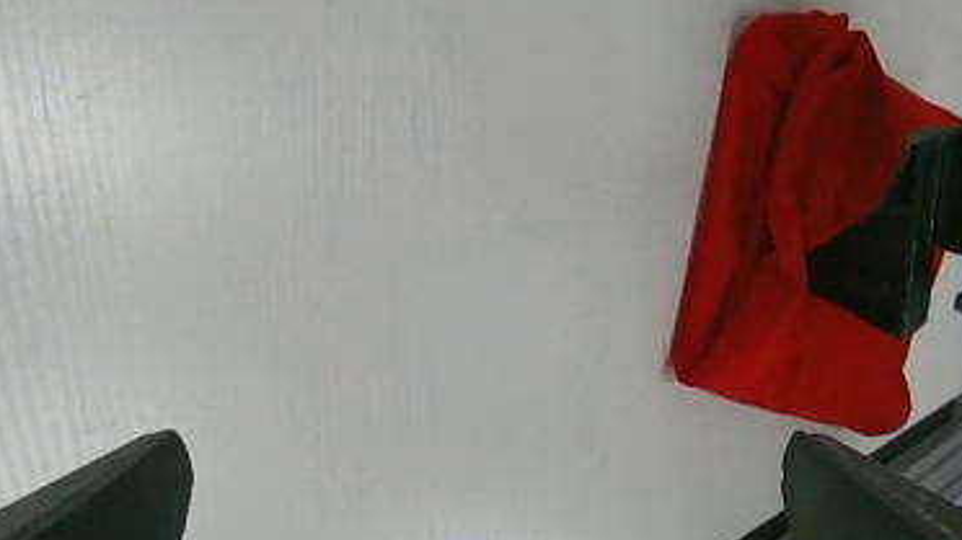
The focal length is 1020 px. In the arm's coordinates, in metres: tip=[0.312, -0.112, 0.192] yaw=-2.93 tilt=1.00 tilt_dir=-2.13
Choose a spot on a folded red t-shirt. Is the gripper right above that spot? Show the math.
Folded red t-shirt: at (784, 246)
Going straight down, the gripper lands at: (2, 299)
Error right in the image ≈ 0.360 m
Error up in the image ≈ -0.021 m (as if seen from straight overhead; perspective puts the point's pixel above the landing spot)
Image right, in the arm's axes = (cos(yaw), sin(yaw)) = (cos(-2.93), sin(-2.93)) = (-0.978, -0.210)
Image up, in the arm's axes = (-sin(yaw), cos(yaw)) = (0.210, -0.978)
Move = error right · image right + error up · image up = 0.360 · (-0.978, -0.210) + (-0.021) · (0.210, -0.978) = (-0.356, -0.055) m
Target = tip + move = (0.312, -0.112) + (-0.356, -0.055) = (-0.044, -0.167) m
Distance to move = √((-0.356)² + (-0.055)²) = 0.360 m
Lined up (within 0.02 m)? 0.360 ≥ 0.02, so no
